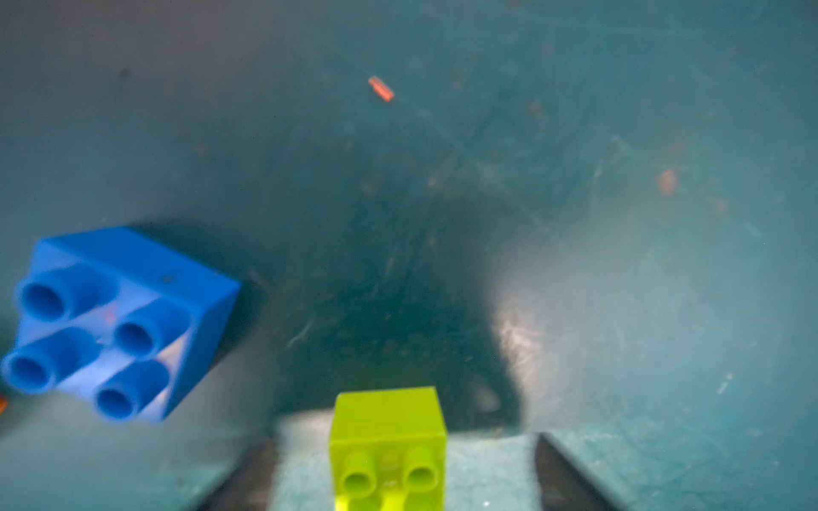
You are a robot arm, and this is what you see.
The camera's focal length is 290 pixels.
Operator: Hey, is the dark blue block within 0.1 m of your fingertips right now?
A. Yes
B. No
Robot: A
